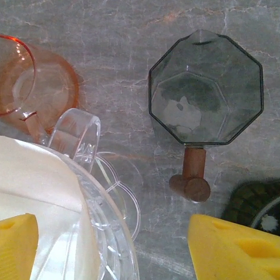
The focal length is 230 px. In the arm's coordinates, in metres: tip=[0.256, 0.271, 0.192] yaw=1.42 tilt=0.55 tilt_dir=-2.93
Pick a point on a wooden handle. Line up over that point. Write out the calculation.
Wooden handle: at (190, 175)
Going straight down, the gripper lands at: (146, 178)
Gap right in the picture ≈ 0.042 m
Gap up in the picture ≈ 0.012 m
Picture right, in the arm's axes = (cos(yaw), sin(yaw)) = (cos(1.42), sin(1.42)) = (0.150, 0.989)
Picture up, in the arm's axes = (-sin(yaw), cos(yaw)) = (-0.989, 0.150)
Move = gap right · picture right + gap up · picture up = 0.042 · (0.150, 0.989) + 0.012 · (-0.989, 0.150) = (-0.006, 0.043) m
Goal = tip + move = (0.256, 0.271) + (-0.006, 0.043) = (0.250, 0.314) m
Length of the move = √((-0.006)² + 0.043²) = 0.043 m
Lined up already (within 0.02 m)? 0.043 ≥ 0.02, so no
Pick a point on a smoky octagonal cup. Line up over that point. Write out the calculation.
Smoky octagonal cup: at (205, 89)
Going straight down, the gripper lands at: (146, 178)
Gap right in the picture ≈ 0.069 m
Gap up in the picture ≈ 0.100 m
Picture right, in the arm's axes = (cos(yaw), sin(yaw)) = (cos(1.42), sin(1.42)) = (0.150, 0.989)
Picture up, in the arm's axes = (-sin(yaw), cos(yaw)) = (-0.989, 0.150)
Move = gap right · picture right + gap up · picture up = 0.069 · (0.150, 0.989) + 0.100 · (-0.989, 0.150) = (-0.089, 0.083) m
Goal = tip + move = (0.256, 0.271) + (-0.089, 0.083) = (0.167, 0.354) m
Length of the move = √((-0.089)² + 0.083²) = 0.122 m
Lined up already (within 0.02 m)? 0.122 ≥ 0.02, so no
